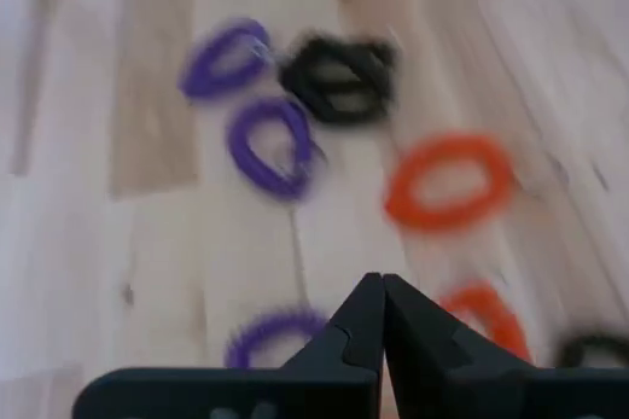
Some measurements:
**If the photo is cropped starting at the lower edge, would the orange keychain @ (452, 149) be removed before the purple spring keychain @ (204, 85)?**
Yes.

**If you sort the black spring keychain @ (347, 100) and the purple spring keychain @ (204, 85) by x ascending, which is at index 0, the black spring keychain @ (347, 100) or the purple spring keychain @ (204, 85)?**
The purple spring keychain.

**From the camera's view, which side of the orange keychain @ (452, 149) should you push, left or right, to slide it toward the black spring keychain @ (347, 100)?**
Right.

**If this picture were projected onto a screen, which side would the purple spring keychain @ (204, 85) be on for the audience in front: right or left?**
Left.

